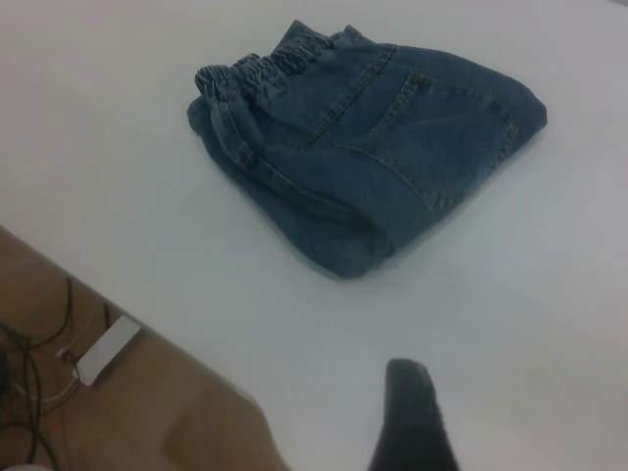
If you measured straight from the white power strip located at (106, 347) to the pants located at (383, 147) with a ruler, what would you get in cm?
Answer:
approx. 120.2cm
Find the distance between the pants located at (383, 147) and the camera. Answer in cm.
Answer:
approx. 49.7cm
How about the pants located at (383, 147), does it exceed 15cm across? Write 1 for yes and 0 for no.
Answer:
1
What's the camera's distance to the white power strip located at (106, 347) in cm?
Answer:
approx. 149.9cm
